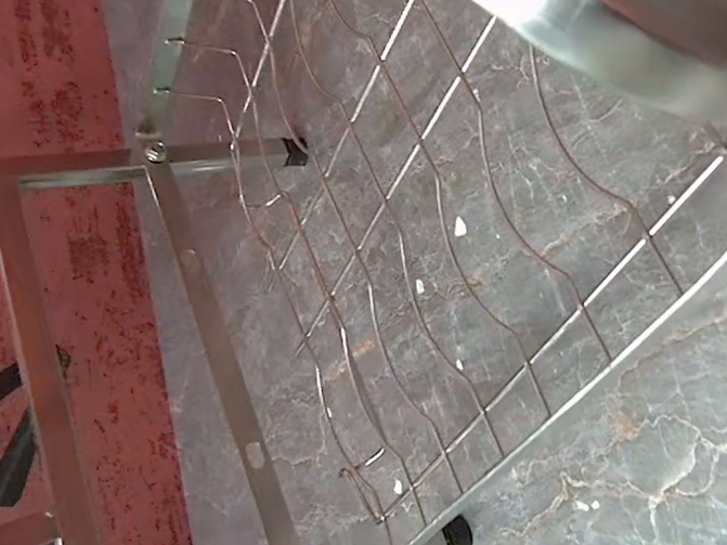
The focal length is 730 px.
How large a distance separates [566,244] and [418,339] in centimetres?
12.7

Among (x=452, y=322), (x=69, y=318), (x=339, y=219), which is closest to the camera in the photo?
(x=452, y=322)

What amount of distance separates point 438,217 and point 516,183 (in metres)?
0.06

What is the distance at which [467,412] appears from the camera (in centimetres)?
36.3

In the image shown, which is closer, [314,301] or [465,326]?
[465,326]

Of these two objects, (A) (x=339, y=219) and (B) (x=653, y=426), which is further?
(A) (x=339, y=219)

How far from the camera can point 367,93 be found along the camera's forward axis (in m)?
0.40

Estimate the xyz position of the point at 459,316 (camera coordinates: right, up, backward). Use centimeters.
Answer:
(4.7, -2.0, -35.5)

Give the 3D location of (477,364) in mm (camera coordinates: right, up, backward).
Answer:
(54, -40, -350)

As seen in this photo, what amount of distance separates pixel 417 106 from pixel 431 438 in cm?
15.9

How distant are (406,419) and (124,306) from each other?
0.50 m

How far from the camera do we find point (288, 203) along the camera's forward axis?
50.0cm

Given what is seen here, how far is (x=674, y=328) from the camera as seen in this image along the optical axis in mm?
240

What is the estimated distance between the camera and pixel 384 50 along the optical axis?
1.241 feet

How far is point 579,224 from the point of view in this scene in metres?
0.28

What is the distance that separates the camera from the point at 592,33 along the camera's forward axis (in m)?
0.09

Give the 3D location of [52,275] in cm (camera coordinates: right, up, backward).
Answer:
(-27.3, 0.3, -82.2)

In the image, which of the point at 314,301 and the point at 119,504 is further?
the point at 119,504

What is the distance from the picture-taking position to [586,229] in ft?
0.89

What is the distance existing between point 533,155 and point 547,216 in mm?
24

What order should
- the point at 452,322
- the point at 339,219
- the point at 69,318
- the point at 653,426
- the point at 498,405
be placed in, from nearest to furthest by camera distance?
the point at 653,426
the point at 498,405
the point at 452,322
the point at 339,219
the point at 69,318

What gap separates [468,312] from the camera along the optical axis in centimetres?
34.8

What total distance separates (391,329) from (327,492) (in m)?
0.15
